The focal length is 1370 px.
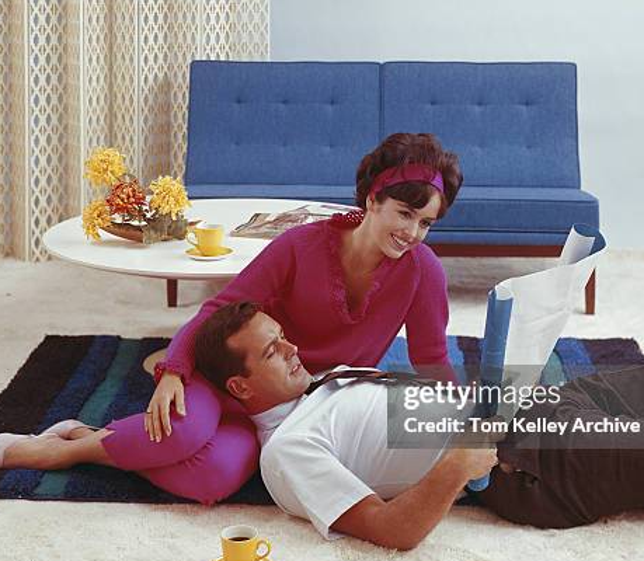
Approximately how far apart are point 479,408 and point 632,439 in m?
0.31

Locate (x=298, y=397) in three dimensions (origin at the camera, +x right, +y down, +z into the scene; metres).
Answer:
(-0.05, 0.25, 2.90)

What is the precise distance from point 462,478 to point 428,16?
334cm

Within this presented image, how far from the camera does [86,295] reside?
472 centimetres

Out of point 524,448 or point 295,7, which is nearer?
point 524,448

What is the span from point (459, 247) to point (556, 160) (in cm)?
68

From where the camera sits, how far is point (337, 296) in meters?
2.96

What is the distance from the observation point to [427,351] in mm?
2998

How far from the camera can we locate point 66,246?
3.74 meters

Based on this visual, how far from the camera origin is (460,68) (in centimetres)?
521

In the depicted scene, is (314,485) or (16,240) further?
(16,240)

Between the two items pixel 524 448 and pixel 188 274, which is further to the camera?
pixel 188 274

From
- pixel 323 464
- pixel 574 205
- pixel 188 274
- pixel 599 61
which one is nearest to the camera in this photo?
pixel 323 464

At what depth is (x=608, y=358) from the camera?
13.0 ft

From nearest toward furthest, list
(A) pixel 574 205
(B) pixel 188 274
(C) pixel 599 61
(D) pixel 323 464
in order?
(D) pixel 323 464 < (B) pixel 188 274 < (A) pixel 574 205 < (C) pixel 599 61

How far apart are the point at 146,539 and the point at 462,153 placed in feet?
9.23

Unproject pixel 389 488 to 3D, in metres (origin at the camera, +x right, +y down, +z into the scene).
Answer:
(0.14, 0.42, 2.77)

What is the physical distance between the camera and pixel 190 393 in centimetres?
283

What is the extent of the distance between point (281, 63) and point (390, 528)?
2956mm

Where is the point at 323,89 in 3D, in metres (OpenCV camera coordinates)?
(0.01, -0.73, 5.22)

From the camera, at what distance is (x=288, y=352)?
2818 mm

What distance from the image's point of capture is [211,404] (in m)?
2.84

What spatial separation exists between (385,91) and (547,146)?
65 centimetres
